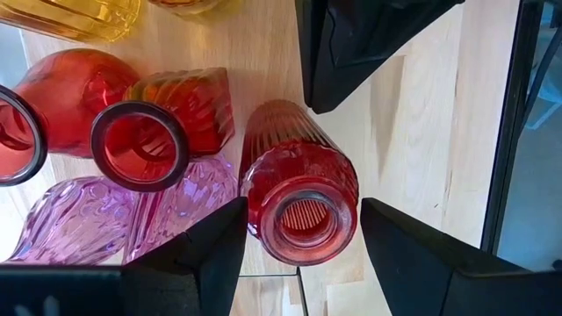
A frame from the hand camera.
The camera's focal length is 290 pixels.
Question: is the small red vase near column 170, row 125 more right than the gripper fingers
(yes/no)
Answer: No.

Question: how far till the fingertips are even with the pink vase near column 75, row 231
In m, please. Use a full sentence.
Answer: The pink vase near column 75, row 231 lies ahead of the gripper tips, along the gripper axis, by 0.055 m.

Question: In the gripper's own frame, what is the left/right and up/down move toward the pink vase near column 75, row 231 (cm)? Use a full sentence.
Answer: The in-plane displacement from the gripper axis to the pink vase near column 75, row 231 amounts to 14.2 cm left and 4.8 cm down.

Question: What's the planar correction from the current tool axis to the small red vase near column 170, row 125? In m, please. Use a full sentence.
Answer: To line the gripper up with the small red vase near column 170, row 125 in its own frame, it should move 0.056 m left and 0.029 m up.

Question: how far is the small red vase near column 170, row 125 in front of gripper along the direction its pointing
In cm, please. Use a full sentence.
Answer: The forward offset of the small red vase near column 170, row 125 from the gripper's fingertips along the approach axis is 1.7 cm.

